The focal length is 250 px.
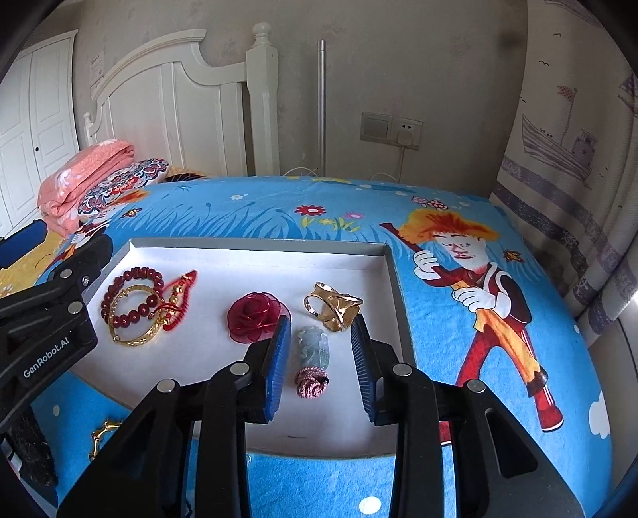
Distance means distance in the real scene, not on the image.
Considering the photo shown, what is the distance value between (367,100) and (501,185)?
16.72 inches

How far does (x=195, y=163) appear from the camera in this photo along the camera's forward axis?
827mm

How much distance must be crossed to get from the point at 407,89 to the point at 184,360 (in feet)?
2.432

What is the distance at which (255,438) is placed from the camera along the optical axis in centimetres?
11.7

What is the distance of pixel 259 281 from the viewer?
21.6 centimetres

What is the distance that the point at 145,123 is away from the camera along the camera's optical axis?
76.4 centimetres

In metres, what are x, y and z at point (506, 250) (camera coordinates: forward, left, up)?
(0.274, -0.261, 0.019)

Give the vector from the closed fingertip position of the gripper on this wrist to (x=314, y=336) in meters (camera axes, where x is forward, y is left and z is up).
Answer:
(0.033, 0.005, -0.013)

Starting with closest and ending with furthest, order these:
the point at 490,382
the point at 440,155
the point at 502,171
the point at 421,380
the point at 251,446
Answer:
the point at 421,380 < the point at 251,446 < the point at 490,382 < the point at 502,171 < the point at 440,155

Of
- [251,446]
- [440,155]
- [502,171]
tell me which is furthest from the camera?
[440,155]

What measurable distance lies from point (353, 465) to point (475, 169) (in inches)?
29.78

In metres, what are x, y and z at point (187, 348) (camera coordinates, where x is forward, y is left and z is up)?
(0.162, 0.103, -0.066)

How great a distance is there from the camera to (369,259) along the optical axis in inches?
8.76

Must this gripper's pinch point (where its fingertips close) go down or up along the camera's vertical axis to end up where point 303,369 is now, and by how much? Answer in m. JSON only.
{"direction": "down", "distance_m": 0.029}

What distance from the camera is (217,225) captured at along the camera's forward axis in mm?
303

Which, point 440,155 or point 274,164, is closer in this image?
point 440,155

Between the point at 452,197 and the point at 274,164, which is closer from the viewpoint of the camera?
the point at 452,197

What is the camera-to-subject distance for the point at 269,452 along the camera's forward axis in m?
0.110

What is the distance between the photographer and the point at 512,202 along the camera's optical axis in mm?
360

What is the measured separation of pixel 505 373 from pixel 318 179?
15.34 inches

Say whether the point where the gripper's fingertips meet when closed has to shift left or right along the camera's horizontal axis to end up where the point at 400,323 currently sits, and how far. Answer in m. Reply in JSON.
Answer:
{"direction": "right", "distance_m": 0.054}

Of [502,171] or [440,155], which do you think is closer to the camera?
[502,171]

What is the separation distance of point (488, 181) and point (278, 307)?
731mm

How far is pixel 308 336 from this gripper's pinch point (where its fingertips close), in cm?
3.7

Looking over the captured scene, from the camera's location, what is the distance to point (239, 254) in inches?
8.94

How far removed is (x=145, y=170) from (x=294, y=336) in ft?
2.526

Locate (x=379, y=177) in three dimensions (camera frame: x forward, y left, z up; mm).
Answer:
(705, -180, 263)
